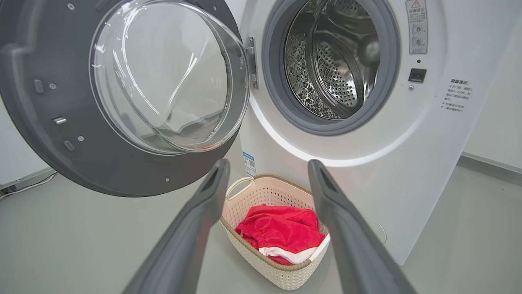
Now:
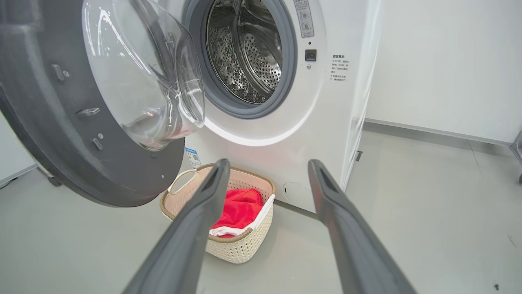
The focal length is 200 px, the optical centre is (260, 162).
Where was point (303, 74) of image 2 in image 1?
[402, 95]
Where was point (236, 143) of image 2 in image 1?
[299, 158]
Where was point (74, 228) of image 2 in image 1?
[132, 212]
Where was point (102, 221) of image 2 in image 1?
[157, 211]
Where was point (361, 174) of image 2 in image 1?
[435, 211]
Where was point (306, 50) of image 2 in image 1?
[413, 69]
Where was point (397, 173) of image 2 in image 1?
[480, 218]
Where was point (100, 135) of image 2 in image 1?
moved
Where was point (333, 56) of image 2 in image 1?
[452, 81]
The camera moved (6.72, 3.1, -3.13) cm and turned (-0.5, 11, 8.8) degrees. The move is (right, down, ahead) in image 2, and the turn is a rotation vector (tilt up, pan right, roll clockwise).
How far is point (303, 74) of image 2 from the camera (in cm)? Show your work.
In image 1: (402, 95)
Lens distortion: small
Corrected for the turn = (402, 95) rotated by (0.5, -11, -8.8) degrees = (341, 84)
Parallax in x = 341 - 303 = 38 px
Pixels from centre = 341 - 260 = 81 px
Depth = (focal length * move right - pixels from centre * move ahead) / parallax = (200 * 6.72 - 81 * (-3.13)) / 38 = (1344 - (-253.53)) / 38 = 1597.53 / 38 = 42.0 cm
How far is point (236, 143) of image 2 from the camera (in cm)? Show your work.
In image 1: (299, 158)
Lens distortion: small
Corrected for the turn = (299, 158) rotated by (0.5, -11, -8.8) degrees = (259, 153)
Parallax in x = 259 - 236 = 23 px
Pixels from centre = 259 - 260 = -1 px
Depth = (focal length * move right - pixels from centre * move ahead) / parallax = (200 * 6.72 - (-1) * (-3.13)) / 23 = (1344 - 3.13) / 23 = 1340.87 / 23 = 58.3 cm
